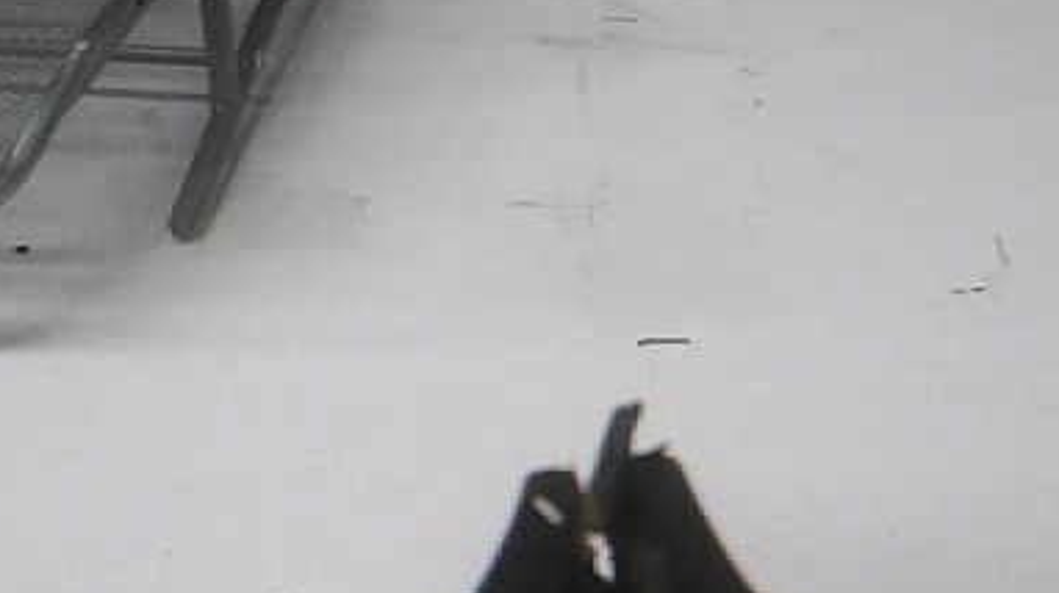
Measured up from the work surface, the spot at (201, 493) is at 0.0 cm.
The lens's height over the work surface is 24.8 cm.
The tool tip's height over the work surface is 15.8 cm.
